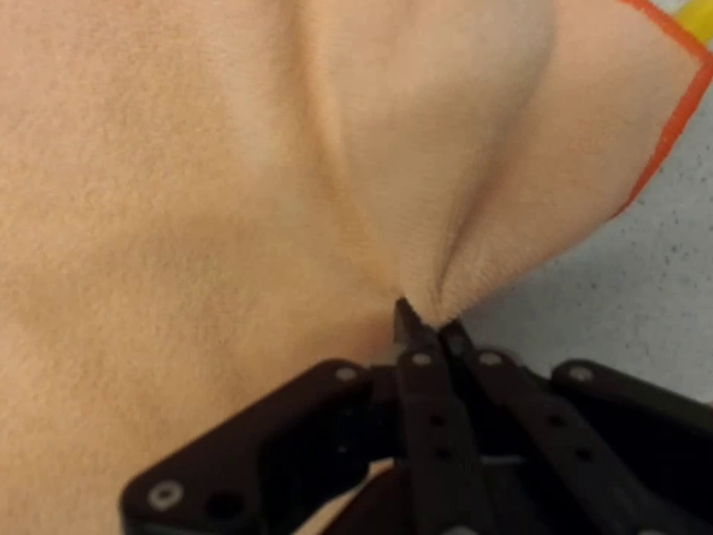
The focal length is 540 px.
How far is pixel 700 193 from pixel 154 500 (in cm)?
22.5

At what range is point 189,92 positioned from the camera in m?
0.166

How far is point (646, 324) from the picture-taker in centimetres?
23.7

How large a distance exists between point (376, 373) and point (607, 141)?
0.102 meters

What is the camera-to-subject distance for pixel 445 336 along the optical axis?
0.472 feet

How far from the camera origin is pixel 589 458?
9.0 centimetres

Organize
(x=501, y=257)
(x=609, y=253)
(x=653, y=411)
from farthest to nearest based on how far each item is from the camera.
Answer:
1. (x=609, y=253)
2. (x=501, y=257)
3. (x=653, y=411)

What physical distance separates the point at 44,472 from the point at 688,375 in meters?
0.264

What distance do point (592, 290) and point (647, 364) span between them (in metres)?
0.049

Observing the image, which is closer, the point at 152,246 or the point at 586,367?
the point at 586,367

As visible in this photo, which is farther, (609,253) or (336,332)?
(609,253)

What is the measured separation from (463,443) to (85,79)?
146 mm

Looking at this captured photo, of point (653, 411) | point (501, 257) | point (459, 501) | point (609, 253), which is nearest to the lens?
point (459, 501)

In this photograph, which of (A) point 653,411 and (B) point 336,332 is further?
(B) point 336,332

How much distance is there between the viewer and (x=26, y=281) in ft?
0.557

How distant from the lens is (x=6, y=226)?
0.164 meters

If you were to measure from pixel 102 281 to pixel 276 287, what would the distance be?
2.25 inches

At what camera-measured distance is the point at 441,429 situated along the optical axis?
96mm

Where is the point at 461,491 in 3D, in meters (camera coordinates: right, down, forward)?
(0.015, 0.032, 0.079)

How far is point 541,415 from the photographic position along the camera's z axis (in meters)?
0.101

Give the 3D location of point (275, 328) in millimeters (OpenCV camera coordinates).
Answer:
(-28, 21, 184)

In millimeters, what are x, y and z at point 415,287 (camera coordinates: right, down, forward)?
(17, 6, 163)

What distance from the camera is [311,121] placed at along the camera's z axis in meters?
0.172
